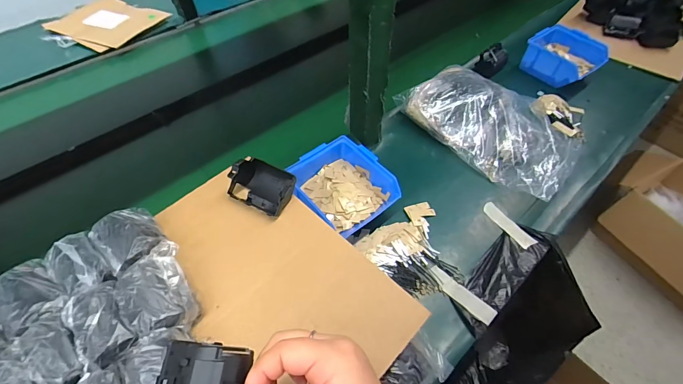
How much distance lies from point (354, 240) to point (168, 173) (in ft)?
1.237

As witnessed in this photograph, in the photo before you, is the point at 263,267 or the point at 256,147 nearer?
the point at 263,267

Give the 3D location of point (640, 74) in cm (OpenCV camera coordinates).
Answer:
(67.1, -26.3, 75.0)

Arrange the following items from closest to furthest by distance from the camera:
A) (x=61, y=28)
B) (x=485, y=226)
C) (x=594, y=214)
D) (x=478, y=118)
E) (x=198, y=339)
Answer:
(x=198, y=339)
(x=485, y=226)
(x=478, y=118)
(x=61, y=28)
(x=594, y=214)

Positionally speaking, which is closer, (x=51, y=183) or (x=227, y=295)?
(x=227, y=295)

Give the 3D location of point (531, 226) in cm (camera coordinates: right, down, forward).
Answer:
(29.1, 5.3, 51.3)

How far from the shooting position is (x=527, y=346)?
652mm

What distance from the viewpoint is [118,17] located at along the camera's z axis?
947 millimetres

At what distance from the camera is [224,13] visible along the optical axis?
40.02 inches

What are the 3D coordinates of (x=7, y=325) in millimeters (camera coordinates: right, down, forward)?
(-293, 117, 294)

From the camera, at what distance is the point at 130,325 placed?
0.291m

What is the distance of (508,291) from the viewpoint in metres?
0.445

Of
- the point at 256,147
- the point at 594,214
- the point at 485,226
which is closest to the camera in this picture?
the point at 485,226

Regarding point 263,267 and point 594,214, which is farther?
point 594,214

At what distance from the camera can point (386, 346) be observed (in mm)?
312

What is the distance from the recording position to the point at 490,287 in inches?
17.65

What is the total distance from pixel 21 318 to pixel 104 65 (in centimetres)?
77.3

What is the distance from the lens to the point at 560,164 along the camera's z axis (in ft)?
1.762

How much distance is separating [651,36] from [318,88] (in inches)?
31.37

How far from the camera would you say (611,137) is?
624 millimetres

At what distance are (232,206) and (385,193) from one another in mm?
228

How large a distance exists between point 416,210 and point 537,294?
32.7 cm

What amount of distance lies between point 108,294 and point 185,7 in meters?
0.884
